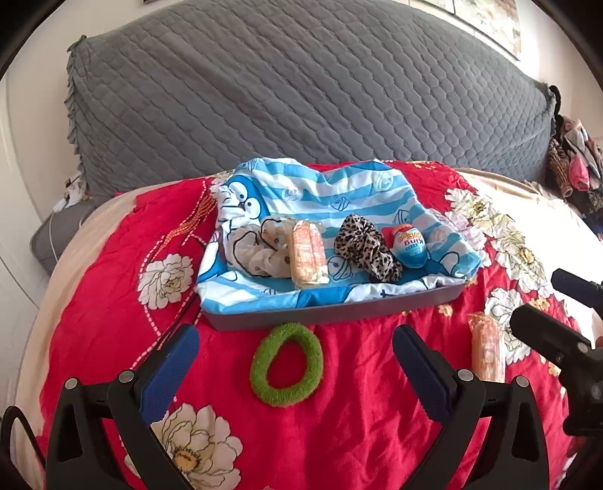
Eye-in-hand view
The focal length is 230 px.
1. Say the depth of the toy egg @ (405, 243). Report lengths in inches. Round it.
About 10 inches.
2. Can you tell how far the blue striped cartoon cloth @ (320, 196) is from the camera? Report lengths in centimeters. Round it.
Somewhere near 37 centimeters.
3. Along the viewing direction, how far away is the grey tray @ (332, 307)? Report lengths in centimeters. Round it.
The depth is 22 centimeters.
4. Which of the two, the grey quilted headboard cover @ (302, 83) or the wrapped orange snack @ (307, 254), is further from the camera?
Farther: the grey quilted headboard cover
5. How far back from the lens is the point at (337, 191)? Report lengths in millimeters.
Close to 353 millimeters.
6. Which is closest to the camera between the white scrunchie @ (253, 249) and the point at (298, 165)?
Looks like the white scrunchie @ (253, 249).
